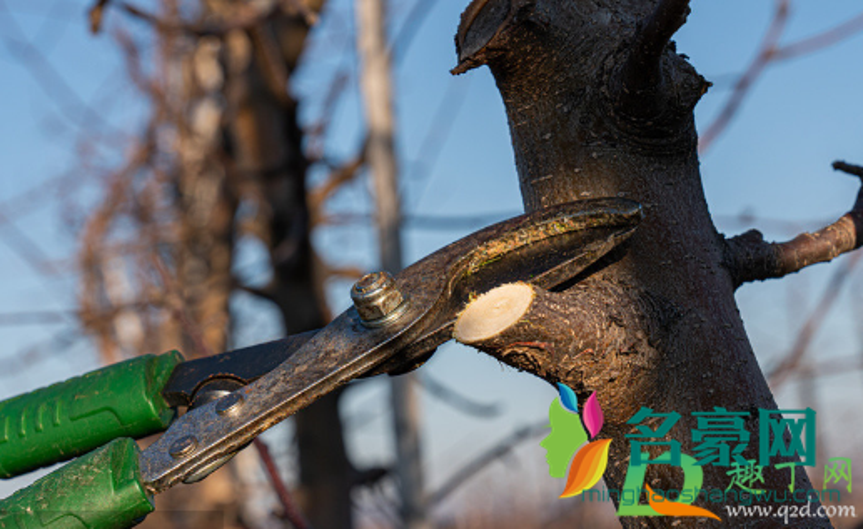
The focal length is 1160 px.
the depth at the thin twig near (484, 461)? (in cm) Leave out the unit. 120.2
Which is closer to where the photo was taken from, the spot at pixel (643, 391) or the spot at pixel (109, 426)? spot at pixel (643, 391)
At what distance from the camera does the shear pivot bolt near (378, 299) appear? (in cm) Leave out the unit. 45.2
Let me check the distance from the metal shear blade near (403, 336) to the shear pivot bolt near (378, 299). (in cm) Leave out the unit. 1.8
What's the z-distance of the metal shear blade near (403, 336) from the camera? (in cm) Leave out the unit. 45.7
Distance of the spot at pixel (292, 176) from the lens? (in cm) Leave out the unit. 133.7
